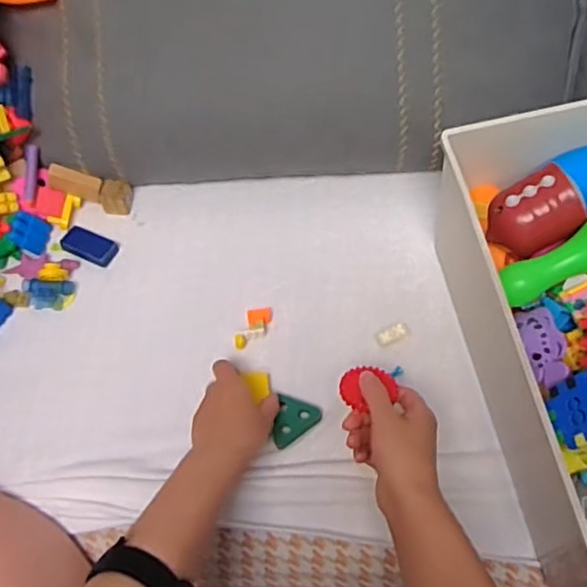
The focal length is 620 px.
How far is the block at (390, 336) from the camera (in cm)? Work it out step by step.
Edge pixels: (377, 343), (408, 327)
Physical span: about 3.7 cm
Apparent span = sqrt((408 - 377)^2 + (343 - 327)^2) = 35 px
Distance = focal length * physical span / apparent span = 620 * 3.7 / 35 = 65.5 cm
